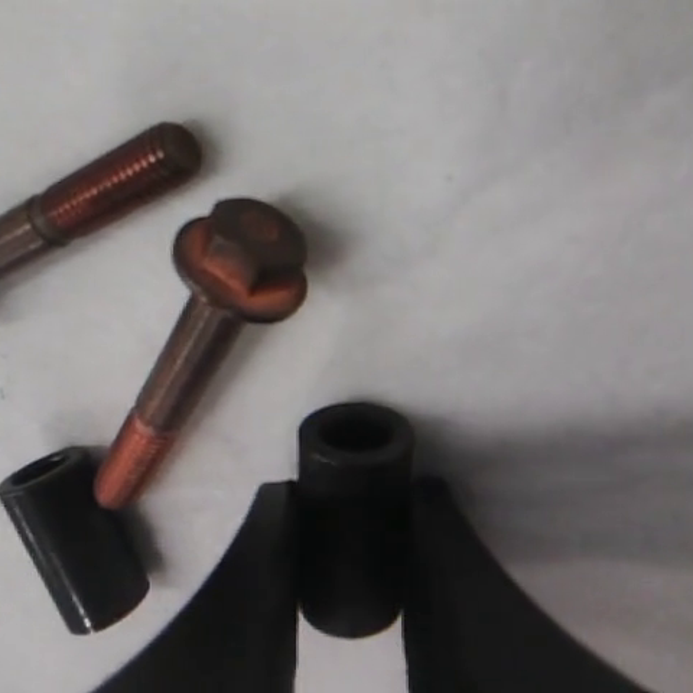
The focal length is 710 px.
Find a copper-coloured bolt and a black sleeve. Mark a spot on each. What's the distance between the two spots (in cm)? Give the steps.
Copper-coloured bolt: at (202, 331), depth ≈ 10.1 cm
Black sleeve: at (355, 521), depth ≈ 10.1 cm
Gap across the image ≈ 3.4 cm
Depth gap = 10.1 - 10.1 = 0.0 cm
Distance = √(gap across the image² + depth gap²) = √(3.4² + 0.0²) = 3.4 cm
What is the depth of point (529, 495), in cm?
10.7
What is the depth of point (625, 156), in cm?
8.5
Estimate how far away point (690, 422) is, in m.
0.09
